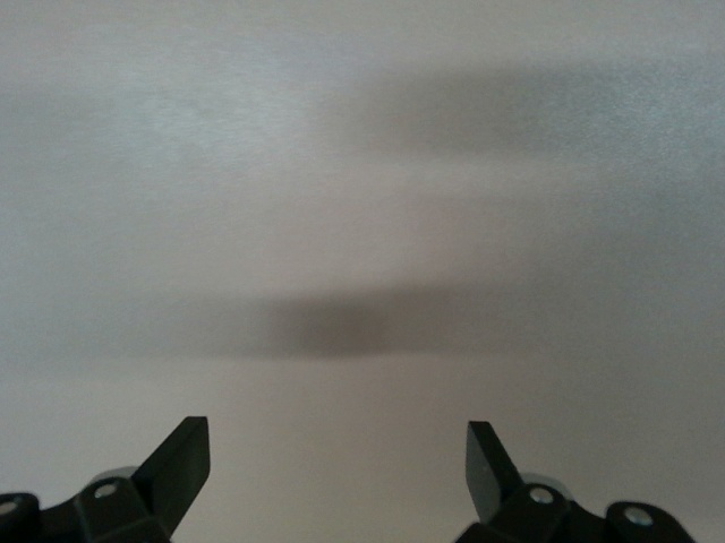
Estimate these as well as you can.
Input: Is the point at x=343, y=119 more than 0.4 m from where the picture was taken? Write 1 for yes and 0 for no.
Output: 0
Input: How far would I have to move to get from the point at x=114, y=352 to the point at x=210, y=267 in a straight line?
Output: 0.075 m
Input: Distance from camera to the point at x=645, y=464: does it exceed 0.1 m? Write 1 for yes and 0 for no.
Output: 1
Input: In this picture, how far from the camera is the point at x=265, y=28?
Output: 0.179 m
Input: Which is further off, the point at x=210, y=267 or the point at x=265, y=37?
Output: the point at x=210, y=267
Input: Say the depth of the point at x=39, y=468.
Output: 0.260 m
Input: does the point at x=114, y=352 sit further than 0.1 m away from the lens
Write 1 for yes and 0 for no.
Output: 1
